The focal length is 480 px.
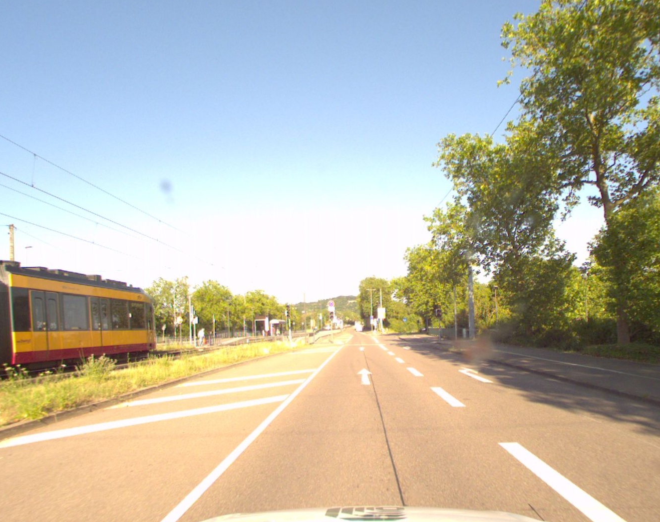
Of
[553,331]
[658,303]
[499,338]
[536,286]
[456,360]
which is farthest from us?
[499,338]

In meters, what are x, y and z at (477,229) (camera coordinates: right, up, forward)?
(8.29, 1.68, 27.00)

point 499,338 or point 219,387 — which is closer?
point 219,387

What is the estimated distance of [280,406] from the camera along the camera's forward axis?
9.14 metres

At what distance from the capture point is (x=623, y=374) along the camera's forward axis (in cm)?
1181

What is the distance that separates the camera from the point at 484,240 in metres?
25.6

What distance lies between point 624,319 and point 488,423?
13738 millimetres

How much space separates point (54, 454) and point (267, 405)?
4.02 metres

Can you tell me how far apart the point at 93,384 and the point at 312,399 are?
5316mm

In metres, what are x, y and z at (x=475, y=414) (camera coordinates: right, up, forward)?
(2.49, -2.57, 7.85)

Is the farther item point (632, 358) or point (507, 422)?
point (632, 358)

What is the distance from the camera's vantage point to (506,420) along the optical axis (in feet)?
23.5

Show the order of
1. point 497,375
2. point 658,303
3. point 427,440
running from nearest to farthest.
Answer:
point 427,440, point 497,375, point 658,303

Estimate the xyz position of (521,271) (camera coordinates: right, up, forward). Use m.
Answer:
(11.38, -0.65, 28.10)

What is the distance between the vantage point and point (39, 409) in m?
7.77

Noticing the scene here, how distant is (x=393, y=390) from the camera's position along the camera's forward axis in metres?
11.1

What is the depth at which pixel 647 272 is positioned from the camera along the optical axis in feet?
57.3

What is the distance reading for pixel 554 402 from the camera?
29.2ft

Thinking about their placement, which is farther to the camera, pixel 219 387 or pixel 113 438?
pixel 219 387

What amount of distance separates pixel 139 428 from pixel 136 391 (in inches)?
150

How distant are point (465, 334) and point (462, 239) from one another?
19.4 m

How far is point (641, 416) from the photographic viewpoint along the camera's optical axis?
7.30 meters

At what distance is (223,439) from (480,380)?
840 centimetres
